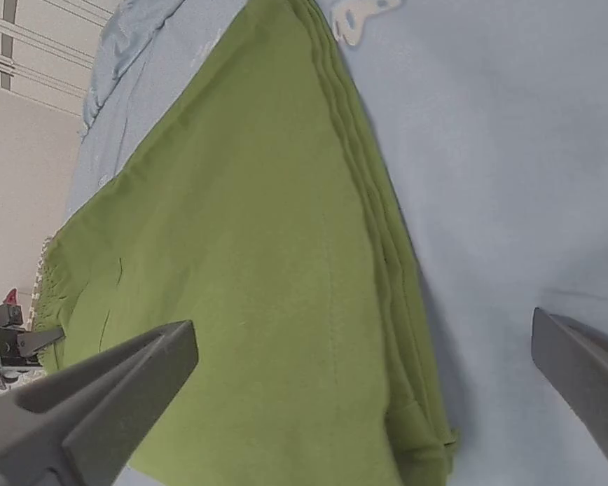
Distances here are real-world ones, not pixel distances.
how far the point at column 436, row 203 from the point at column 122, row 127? Approx. 0.623 m.
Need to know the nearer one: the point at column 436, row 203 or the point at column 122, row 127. The point at column 436, row 203.
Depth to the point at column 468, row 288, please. Approx. 0.107 m.
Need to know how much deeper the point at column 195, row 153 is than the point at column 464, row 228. Approx. 0.136 m.
